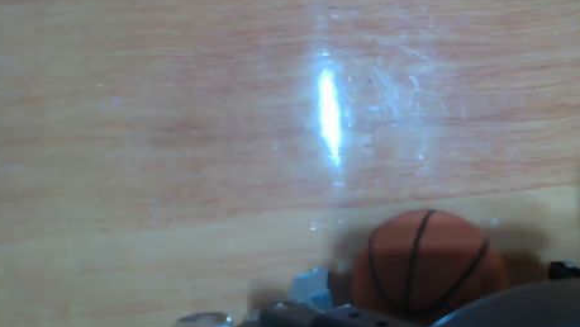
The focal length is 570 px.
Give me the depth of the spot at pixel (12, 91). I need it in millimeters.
281 mm.
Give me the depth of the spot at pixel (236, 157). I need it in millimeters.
268 mm.
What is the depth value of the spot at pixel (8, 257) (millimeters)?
278 mm.
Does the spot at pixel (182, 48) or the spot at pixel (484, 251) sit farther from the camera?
The spot at pixel (182, 48).
